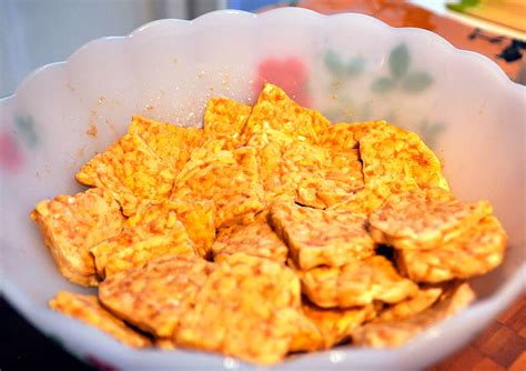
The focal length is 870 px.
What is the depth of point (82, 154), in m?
0.42
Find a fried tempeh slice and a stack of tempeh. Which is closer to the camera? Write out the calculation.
Fried tempeh slice: pixel (246, 311), depth ≈ 32.5 cm
Stack of tempeh: pixel (267, 234), depth ≈ 37.8 cm
Compare the depths: 32.5 < 37.8
Closer to the camera: fried tempeh slice
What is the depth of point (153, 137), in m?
0.43
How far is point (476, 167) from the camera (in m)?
0.40
